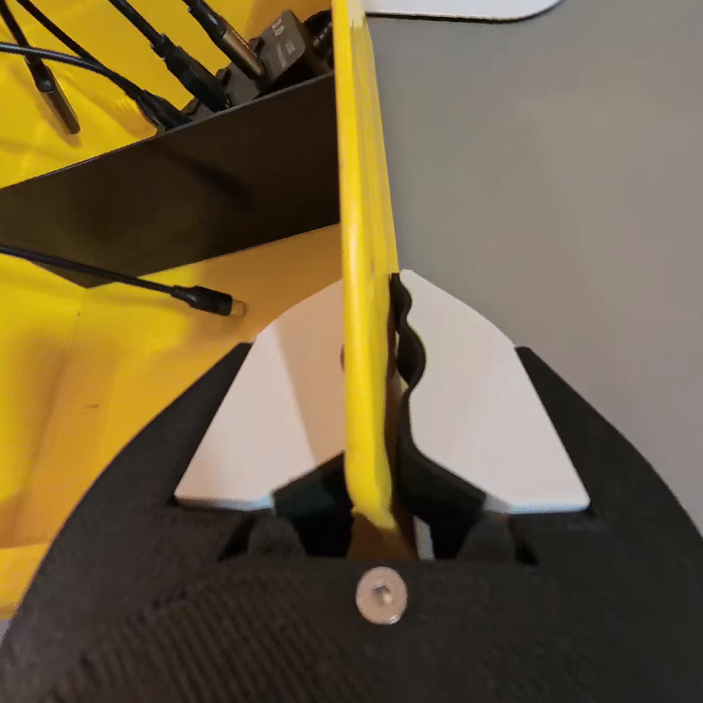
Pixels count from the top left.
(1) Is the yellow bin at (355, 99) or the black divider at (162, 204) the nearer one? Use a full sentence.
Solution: In the comparison between the yellow bin at (355, 99) and the black divider at (162, 204), the closer to the camera is the yellow bin.
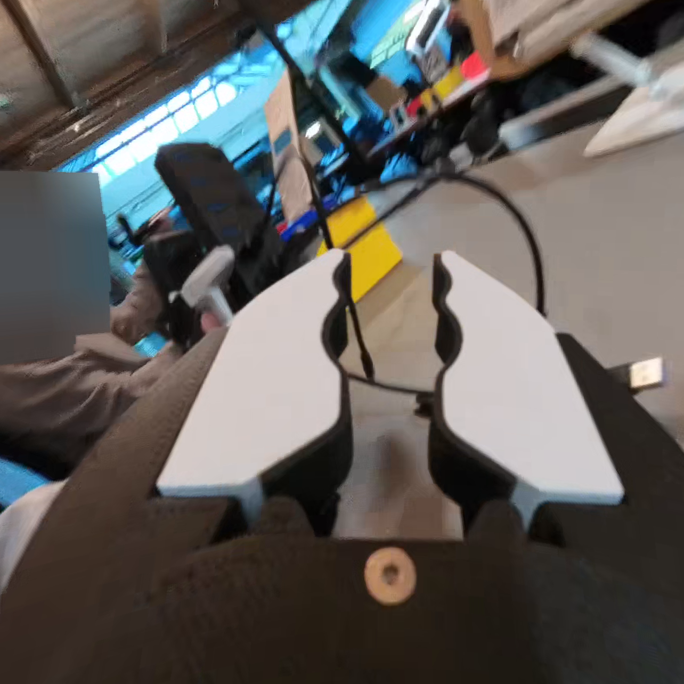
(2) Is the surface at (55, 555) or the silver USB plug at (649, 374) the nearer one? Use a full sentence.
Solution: In the comparison between the surface at (55, 555) and the silver USB plug at (649, 374), the closer to the camera is the surface at (55, 555).
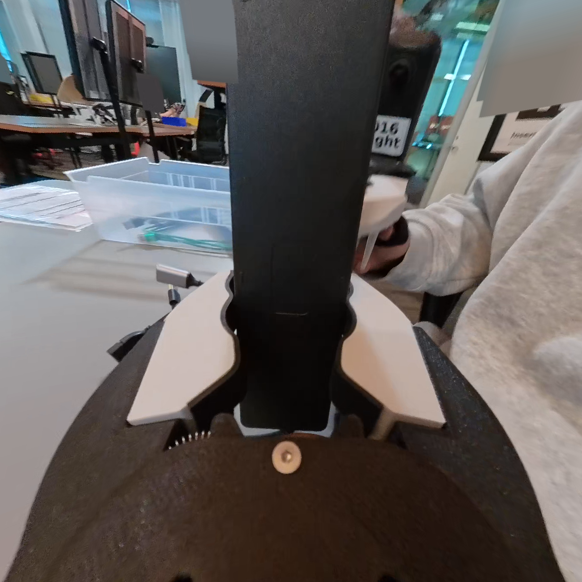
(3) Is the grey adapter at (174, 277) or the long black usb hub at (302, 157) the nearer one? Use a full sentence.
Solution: In the comparison between the grey adapter at (174, 277) and the long black usb hub at (302, 157), the closer to the camera is the long black usb hub.
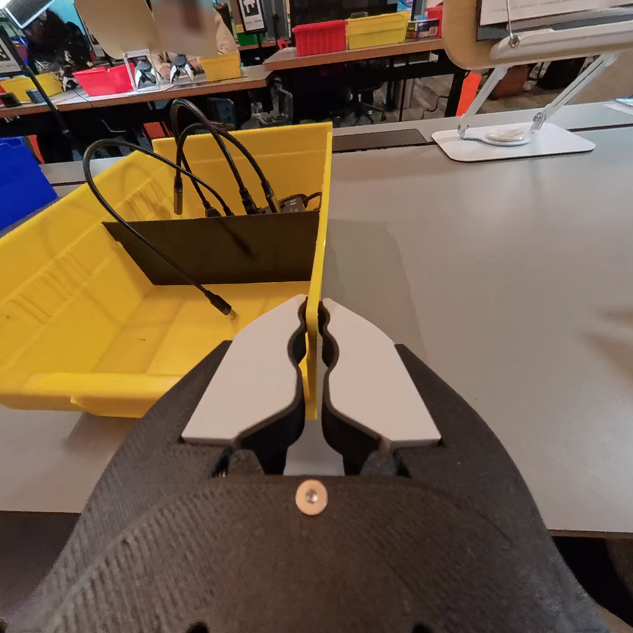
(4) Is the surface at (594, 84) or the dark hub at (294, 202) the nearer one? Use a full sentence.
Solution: In the comparison between the surface at (594, 84) and the dark hub at (294, 202), the closer to the camera is the dark hub at (294, 202).
